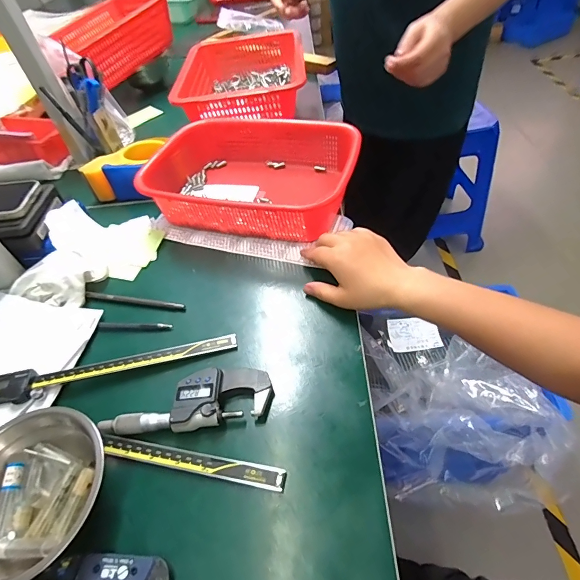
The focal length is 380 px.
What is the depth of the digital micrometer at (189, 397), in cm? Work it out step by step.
Edges: (97, 423), (274, 392)
Physical size ≈ 17.2 cm
Apparent size = sqrt((274 - 97)^2 + (423 - 392)^2) = 180 px
Distance = focal length * physical size / apparent size = 380 * 17.2 / 180 = 36.3 cm
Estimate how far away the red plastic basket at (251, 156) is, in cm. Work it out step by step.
Edges: (139, 171), (345, 191)
Physical size ≈ 30.1 cm
Apparent size = sqrt((345 - 139)^2 + (191 - 171)^2) = 207 px
Distance = focal length * physical size / apparent size = 380 * 30.1 / 207 = 55.3 cm
